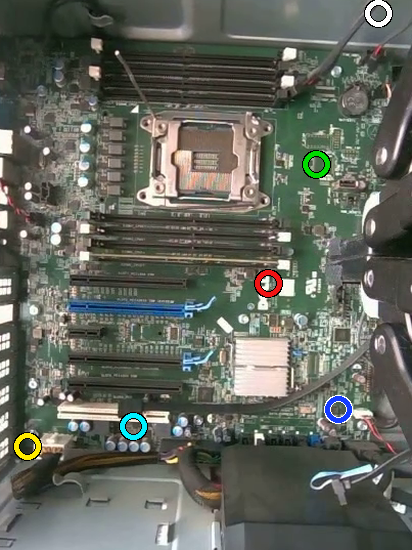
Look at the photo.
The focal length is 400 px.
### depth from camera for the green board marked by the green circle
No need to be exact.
32 centimeters

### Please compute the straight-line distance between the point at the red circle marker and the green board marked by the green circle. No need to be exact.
10 centimeters

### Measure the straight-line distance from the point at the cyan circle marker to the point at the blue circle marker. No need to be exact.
17 centimeters

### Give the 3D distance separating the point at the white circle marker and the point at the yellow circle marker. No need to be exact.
41 centimeters

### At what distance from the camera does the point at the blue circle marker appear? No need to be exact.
32 centimeters

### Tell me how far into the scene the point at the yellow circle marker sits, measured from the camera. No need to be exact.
32 centimeters

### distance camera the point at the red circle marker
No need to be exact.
32 centimeters

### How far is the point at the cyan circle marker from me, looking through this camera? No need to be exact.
32 centimeters

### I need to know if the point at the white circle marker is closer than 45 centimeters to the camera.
Yes

